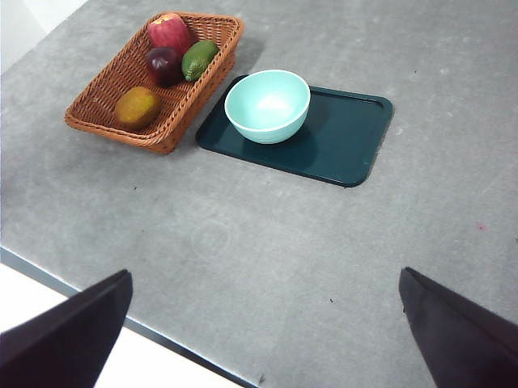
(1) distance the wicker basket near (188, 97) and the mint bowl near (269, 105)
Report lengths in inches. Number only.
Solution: 4.7
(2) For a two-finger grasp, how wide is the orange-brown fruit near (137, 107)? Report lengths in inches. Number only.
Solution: 2.7
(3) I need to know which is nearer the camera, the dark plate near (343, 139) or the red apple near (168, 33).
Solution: dark plate
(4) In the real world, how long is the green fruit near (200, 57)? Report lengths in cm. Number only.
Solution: 7.5
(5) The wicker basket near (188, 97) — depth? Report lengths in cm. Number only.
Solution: 53.9
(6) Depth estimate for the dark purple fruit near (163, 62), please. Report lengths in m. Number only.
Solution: 0.594
